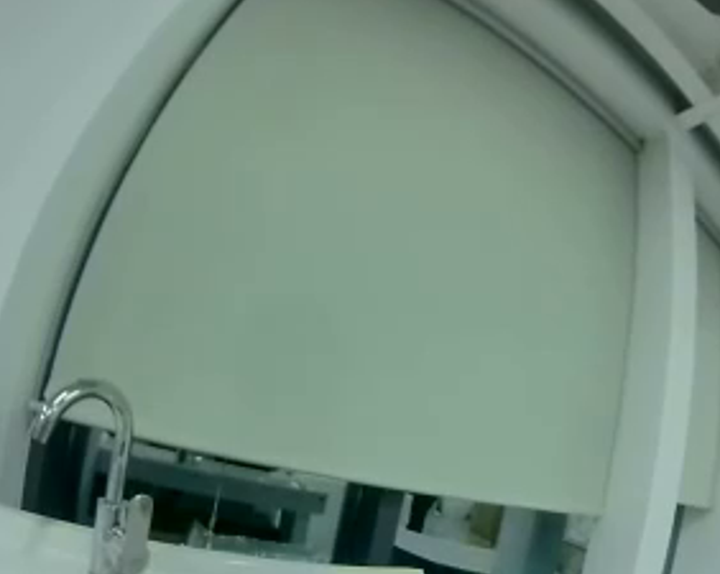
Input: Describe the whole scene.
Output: A large pale roller blind covers most of a window set in a white frame, leaving a gap along the bottom. A shiny curved faucet stands at the lower left by a white surface. The view is tilted and distorted, with a greenish tint.
Input: Camera distance of the tap at 116,539 (cm)? Round it.
Output: Roughly 38 cm.
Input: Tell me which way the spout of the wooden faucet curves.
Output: The faucet is shiny metal, not wooden; its spout curves left.
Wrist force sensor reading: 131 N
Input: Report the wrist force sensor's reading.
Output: 131 N
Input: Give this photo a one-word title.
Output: Window
Input: Let me know how far beyond point 312,253 point 583,108 sits along the viewing direction. Give it in cm. Round it.
Output: Point 583,108 is 55 cm farther back.
